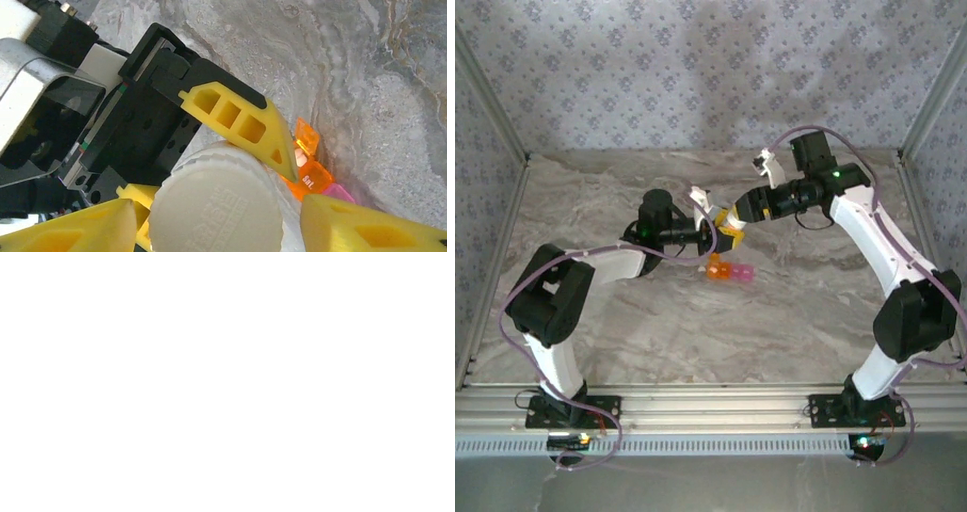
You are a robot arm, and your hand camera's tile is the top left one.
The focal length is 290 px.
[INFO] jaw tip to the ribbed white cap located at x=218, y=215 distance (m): 0.009
